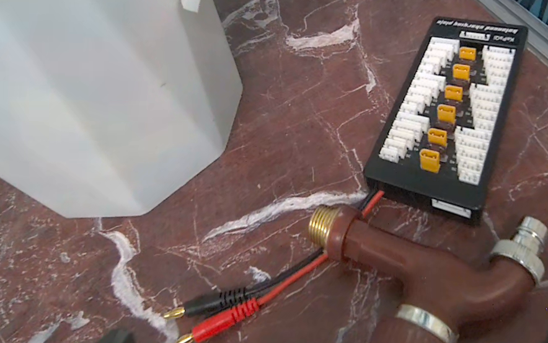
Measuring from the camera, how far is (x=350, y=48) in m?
0.331

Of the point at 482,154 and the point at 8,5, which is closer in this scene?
the point at 8,5

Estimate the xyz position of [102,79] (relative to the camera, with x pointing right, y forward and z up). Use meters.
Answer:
(-0.083, 0.218, 0.044)

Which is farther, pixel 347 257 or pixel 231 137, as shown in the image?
pixel 231 137

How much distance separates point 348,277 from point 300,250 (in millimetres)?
33

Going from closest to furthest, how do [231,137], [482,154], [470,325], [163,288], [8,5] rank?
1. [8,5]
2. [470,325]
3. [482,154]
4. [163,288]
5. [231,137]

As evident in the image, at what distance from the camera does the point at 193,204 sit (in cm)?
29.3

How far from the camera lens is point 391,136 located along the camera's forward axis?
248mm

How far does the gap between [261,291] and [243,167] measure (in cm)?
8.6

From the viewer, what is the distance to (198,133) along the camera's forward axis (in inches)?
11.03

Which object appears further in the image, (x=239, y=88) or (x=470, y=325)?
(x=239, y=88)

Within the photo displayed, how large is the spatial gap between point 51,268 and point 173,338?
106 mm

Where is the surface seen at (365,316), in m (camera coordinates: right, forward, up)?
(0.048, 0.217, -0.067)

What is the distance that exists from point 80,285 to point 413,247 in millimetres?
203

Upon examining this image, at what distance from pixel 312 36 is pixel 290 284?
20.4cm

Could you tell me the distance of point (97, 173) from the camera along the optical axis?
0.859ft

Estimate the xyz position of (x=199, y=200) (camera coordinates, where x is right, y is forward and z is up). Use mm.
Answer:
(-47, 293, -16)

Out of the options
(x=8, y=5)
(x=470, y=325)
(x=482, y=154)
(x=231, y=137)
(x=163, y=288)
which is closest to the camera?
(x=8, y=5)

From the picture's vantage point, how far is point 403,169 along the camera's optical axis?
0.764 feet

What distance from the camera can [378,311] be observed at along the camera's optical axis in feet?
0.706

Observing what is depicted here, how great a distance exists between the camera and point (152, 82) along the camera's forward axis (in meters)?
0.234

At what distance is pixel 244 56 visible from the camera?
0.367m

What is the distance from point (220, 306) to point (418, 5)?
0.267 m
